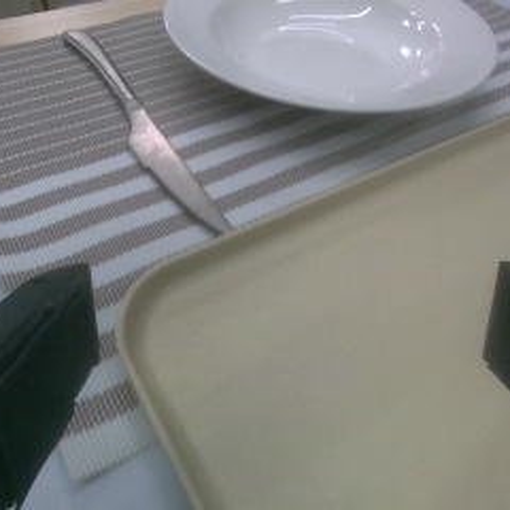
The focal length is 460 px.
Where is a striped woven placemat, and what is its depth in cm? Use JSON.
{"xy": [69, 205], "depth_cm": 22.5}
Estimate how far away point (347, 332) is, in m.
0.19
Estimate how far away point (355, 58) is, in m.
0.32
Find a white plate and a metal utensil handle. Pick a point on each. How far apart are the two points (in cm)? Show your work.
White plate: at (341, 56), depth ≈ 31.9 cm
Metal utensil handle: at (75, 37), depth ≈ 32.0 cm
Offset across the image ≈ 18.6 cm
Depth offset = 32.0 - 31.9 = 0.1 cm
Straight-line distance = √(offset across the image² + depth offset²) = √(18.6² + 0.1²) = 18.6 cm
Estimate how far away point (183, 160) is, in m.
0.25
